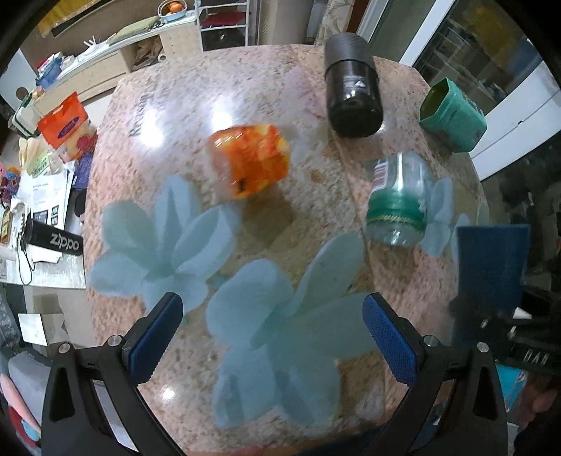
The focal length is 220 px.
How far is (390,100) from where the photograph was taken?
0.923 ft

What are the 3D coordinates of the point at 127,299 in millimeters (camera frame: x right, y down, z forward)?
(-159, 71, 183)

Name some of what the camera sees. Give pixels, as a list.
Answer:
- orange packet (66,121)
- black Zippo case (52,239)

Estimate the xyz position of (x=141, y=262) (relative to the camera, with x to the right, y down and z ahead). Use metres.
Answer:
(-0.142, 0.031, 0.193)

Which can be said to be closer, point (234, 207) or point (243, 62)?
point (234, 207)

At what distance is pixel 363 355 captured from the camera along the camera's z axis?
0.640 feet

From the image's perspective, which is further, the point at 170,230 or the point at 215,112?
the point at 215,112

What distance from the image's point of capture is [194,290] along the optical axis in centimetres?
19.4

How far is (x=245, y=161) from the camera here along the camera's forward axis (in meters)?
0.159

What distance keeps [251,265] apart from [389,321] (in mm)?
145

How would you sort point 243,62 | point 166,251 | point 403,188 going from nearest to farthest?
point 403,188
point 166,251
point 243,62

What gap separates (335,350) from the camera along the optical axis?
194 mm

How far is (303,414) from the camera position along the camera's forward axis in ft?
0.572

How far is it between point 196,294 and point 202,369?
0.080 meters

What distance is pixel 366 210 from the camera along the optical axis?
0.230m

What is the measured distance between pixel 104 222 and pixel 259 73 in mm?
300

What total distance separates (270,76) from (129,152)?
0.228 m

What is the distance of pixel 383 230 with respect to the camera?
0.191 meters
